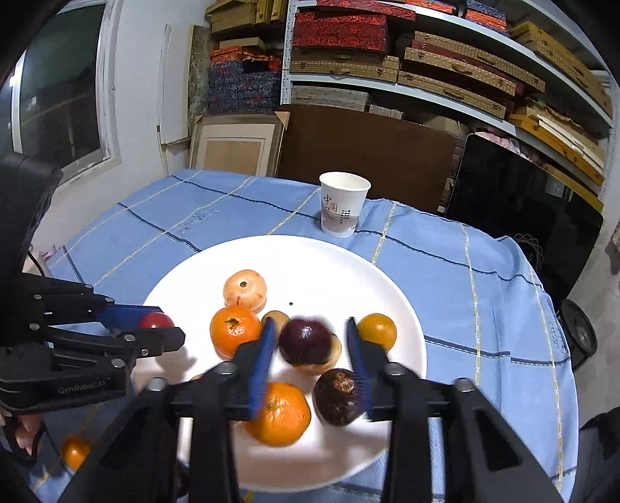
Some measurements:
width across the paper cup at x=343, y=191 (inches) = 2
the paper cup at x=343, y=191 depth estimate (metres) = 0.30
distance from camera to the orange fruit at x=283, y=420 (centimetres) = 12
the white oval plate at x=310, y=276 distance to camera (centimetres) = 26
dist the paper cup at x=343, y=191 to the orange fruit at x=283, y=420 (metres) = 0.26
